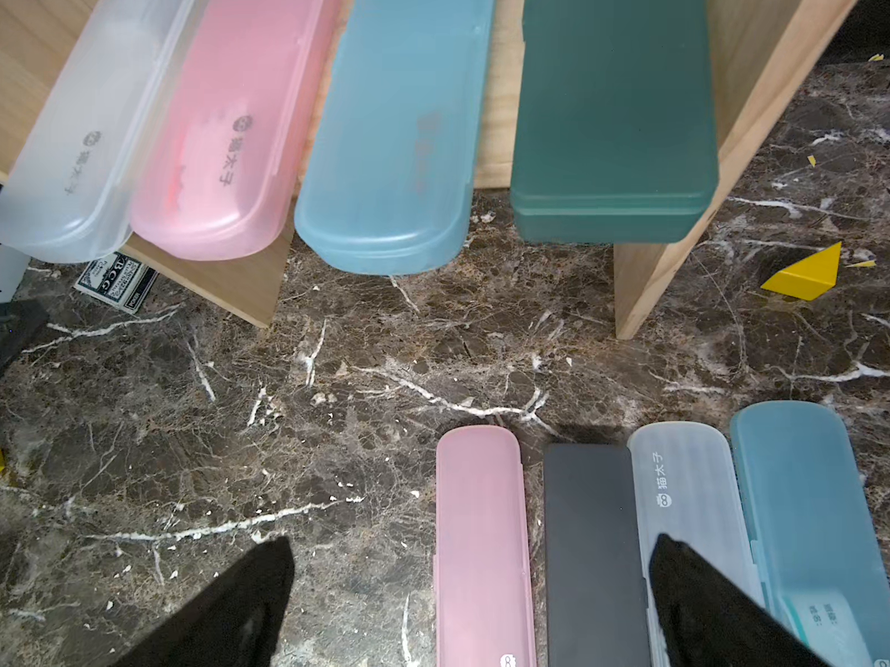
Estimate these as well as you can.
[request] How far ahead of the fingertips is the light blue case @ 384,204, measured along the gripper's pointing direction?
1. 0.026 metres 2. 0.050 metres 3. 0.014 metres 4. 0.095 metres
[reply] 4
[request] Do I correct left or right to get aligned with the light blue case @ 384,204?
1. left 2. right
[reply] 1
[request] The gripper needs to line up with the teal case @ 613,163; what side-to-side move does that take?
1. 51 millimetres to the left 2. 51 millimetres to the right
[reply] 2
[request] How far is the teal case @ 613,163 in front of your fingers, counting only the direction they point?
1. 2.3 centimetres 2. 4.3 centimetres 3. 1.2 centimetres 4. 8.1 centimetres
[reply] 4
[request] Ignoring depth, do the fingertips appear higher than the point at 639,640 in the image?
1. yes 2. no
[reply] 1
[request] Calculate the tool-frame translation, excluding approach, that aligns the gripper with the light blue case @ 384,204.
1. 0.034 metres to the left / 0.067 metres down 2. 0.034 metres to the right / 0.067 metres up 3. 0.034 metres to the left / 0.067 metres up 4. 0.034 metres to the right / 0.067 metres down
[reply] 3
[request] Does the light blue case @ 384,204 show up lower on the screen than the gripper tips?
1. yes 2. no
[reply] 2
